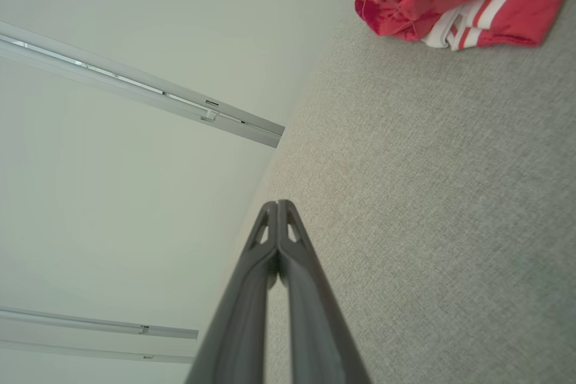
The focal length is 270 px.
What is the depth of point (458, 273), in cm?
14.7
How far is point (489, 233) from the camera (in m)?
0.138
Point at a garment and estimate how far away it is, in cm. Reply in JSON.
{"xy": [507, 18], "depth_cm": 13.9}
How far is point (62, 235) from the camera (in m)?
0.896
